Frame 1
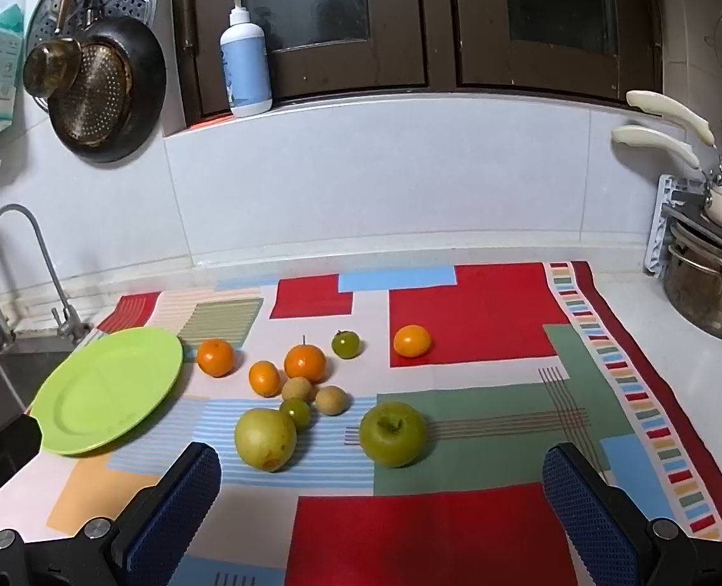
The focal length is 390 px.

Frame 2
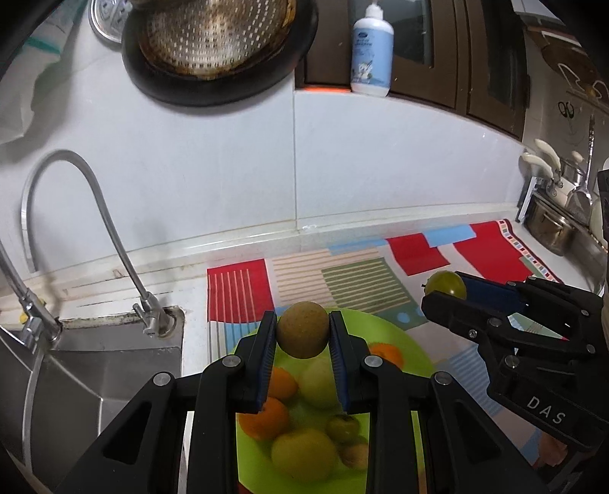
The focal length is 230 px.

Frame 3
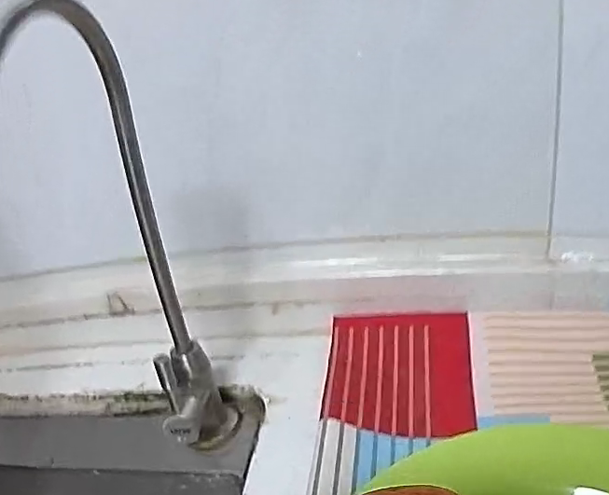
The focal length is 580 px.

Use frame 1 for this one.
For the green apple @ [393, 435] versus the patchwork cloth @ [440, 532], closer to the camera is the patchwork cloth.
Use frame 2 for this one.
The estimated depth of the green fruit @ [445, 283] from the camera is 11.7 cm.
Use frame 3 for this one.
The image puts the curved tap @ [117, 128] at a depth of 25.9 cm.
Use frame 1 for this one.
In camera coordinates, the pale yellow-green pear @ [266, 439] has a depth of 26.3 cm.
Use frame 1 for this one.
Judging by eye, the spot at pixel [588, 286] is 47.1 cm from the camera.
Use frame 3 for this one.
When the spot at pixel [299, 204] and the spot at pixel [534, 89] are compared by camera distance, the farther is the spot at pixel [299, 204].
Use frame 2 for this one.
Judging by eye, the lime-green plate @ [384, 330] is 23.7 cm from the camera.
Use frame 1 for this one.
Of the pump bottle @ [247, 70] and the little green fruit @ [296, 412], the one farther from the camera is the pump bottle.
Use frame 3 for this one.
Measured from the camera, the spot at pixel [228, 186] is 37.3 cm away.
